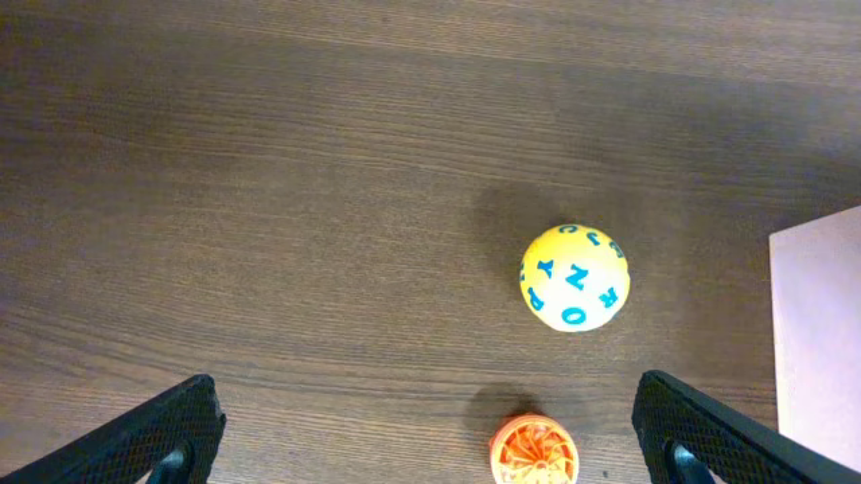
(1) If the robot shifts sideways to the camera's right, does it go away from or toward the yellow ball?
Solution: toward
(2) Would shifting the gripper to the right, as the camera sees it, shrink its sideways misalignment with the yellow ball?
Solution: yes
